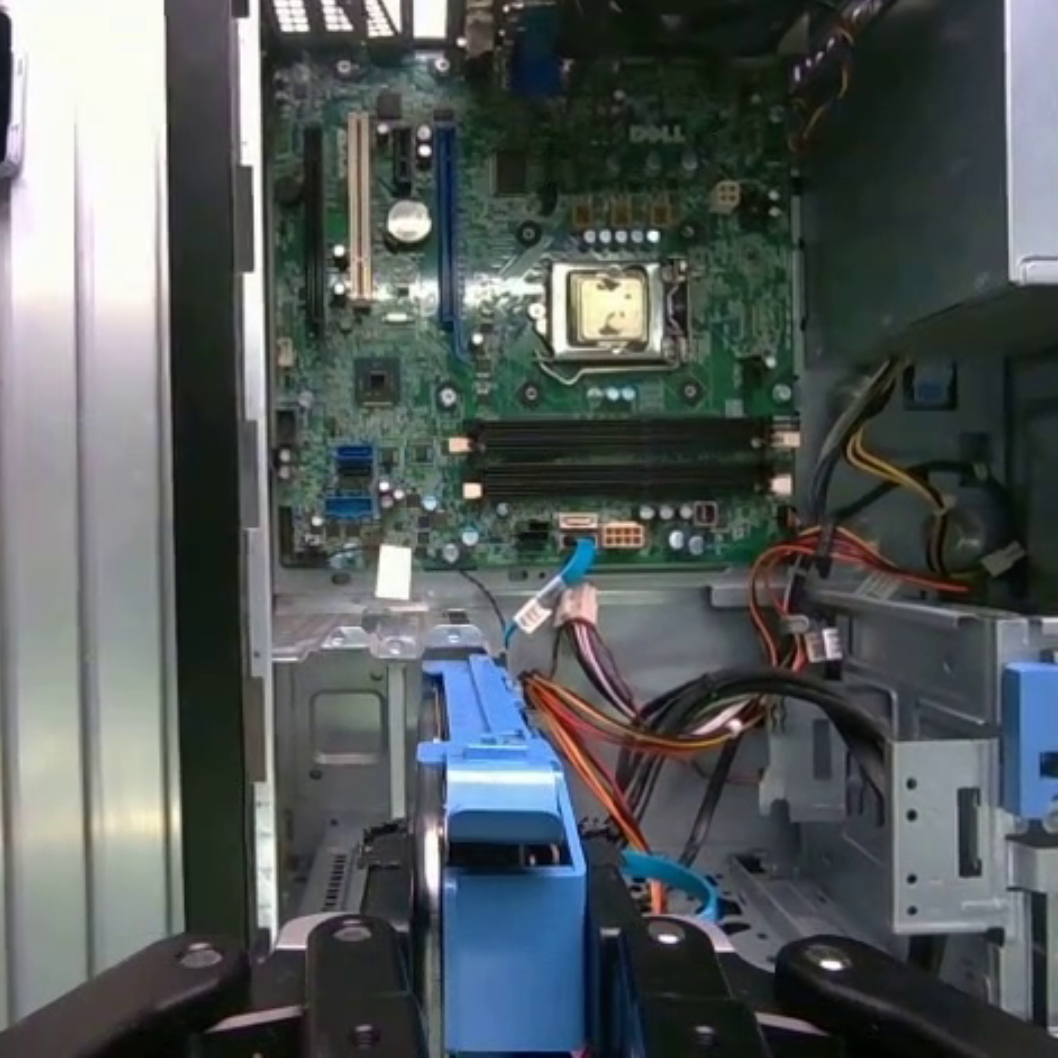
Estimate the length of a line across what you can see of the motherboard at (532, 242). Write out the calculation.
Actual size ≈ 23.4 cm
Edge pixels: (532, 66), (532, 564)
Size in pixels = 564 - 66 = 498 px
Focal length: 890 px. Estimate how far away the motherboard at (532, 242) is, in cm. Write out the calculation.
Distance = focal length * actual size / size in pixels = 890 * 23.4 / 498 = 41.8 cm
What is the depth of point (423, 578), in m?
0.42
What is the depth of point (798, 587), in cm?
40.4
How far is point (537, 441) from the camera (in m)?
0.41
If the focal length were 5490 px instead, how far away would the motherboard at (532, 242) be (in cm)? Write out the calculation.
Distance = focal length * actual size / size in pixels = 5490 * 23.4 / 498 = 258.0 cm
